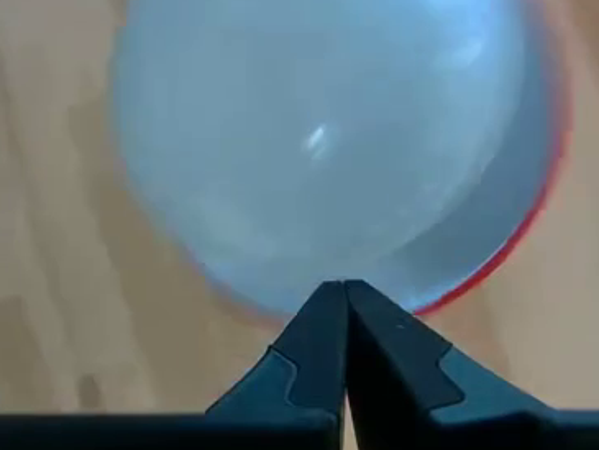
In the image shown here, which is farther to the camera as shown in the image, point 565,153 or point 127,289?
point 127,289

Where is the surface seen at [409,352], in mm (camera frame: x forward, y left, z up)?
(74, -15, -18)

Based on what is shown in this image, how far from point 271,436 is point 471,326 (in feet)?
0.82

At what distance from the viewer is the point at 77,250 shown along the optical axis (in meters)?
0.32

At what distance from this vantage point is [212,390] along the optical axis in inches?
11.76

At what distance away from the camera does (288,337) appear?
79 mm

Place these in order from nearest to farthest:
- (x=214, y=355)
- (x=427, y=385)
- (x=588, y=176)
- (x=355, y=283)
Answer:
(x=427, y=385) < (x=355, y=283) < (x=588, y=176) < (x=214, y=355)

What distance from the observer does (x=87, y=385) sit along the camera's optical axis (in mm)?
316

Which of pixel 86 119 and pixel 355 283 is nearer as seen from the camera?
pixel 355 283

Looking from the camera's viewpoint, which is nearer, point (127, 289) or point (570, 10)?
point (570, 10)

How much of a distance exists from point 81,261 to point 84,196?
0.04m

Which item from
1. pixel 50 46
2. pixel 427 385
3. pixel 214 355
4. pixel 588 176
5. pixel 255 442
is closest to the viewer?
pixel 255 442

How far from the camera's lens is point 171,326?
1.000 feet

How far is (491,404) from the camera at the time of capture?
60 millimetres

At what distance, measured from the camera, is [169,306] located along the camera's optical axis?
30.5 centimetres

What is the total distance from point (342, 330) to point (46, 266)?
29.0 cm

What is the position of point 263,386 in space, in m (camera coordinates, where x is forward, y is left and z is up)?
(0.065, 0.004, -0.020)

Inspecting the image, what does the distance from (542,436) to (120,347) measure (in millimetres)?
306

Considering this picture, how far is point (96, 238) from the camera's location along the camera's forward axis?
12.46 inches

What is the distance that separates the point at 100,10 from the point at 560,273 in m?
0.30

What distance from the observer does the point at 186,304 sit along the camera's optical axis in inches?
11.93

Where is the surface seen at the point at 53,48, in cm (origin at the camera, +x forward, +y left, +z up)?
(32.5, 15.1, 10.8)
